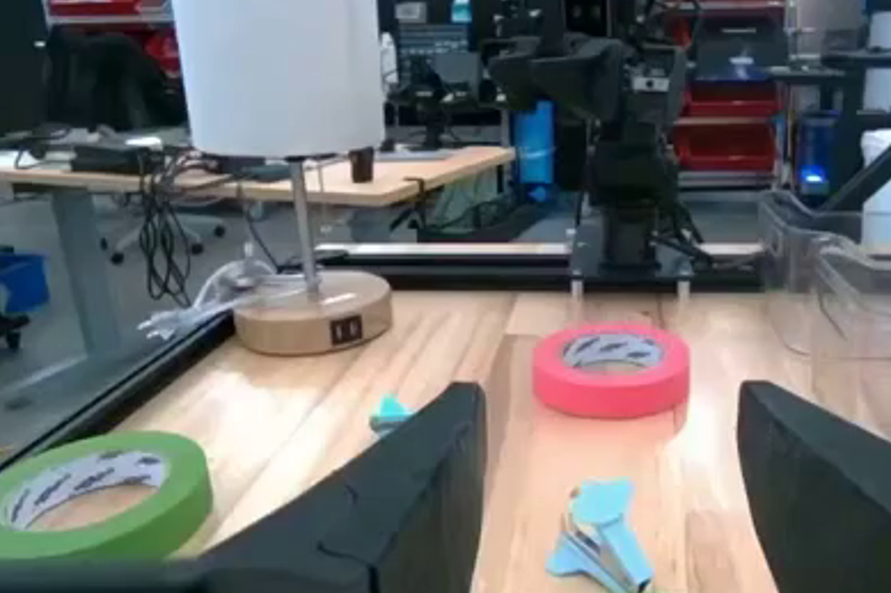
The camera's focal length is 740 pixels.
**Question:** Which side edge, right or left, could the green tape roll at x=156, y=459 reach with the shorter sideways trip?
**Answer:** left

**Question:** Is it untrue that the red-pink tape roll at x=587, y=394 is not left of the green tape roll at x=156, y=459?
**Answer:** no

